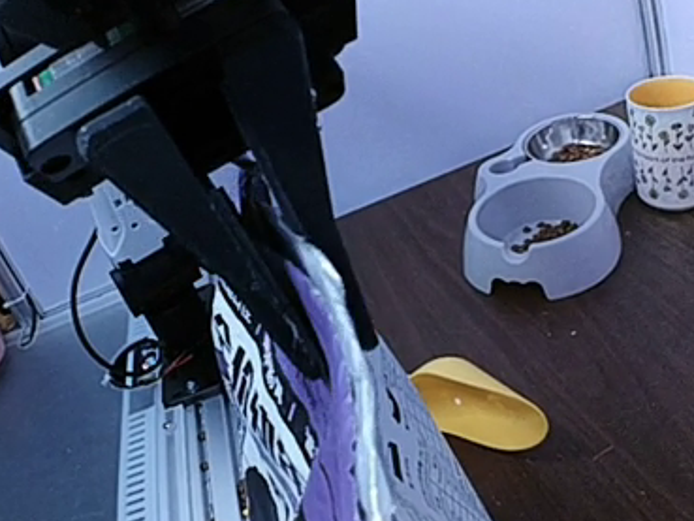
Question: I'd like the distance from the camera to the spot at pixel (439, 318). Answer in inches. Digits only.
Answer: 23.4

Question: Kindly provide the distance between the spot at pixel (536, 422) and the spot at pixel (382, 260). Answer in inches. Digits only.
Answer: 13.1

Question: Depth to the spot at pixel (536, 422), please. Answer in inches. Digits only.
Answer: 16.1

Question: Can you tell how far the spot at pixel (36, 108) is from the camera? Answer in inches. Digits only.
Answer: 5.4

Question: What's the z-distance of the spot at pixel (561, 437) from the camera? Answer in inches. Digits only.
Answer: 17.2

